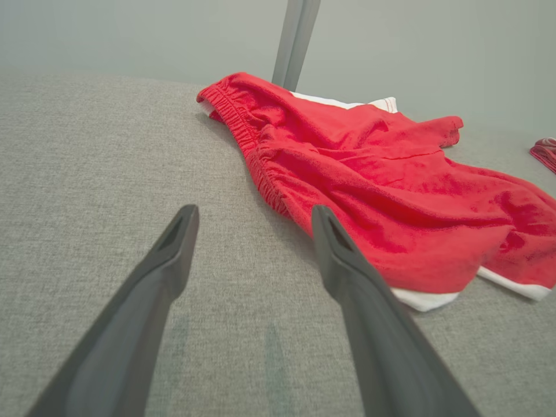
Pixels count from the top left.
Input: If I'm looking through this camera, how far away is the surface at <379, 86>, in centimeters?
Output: Estimated at 75.9 cm.
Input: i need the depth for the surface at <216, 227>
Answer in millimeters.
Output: 185 mm or so.
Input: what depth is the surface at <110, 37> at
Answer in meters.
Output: Somewhere near 0.544 m.
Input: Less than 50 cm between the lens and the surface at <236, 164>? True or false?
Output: True
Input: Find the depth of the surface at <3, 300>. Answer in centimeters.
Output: Estimated at 12.2 cm.
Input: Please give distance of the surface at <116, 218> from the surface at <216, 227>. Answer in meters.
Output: It's about 0.064 m.
